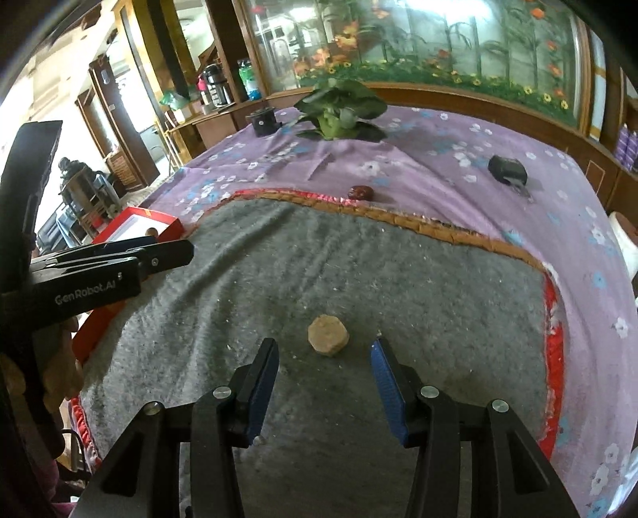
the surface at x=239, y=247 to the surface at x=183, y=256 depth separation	82mm
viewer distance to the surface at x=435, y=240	192mm
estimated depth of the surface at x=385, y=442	116mm
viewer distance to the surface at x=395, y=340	154mm
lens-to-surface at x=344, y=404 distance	135mm
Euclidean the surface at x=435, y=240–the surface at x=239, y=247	184mm
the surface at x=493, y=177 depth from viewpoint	250mm
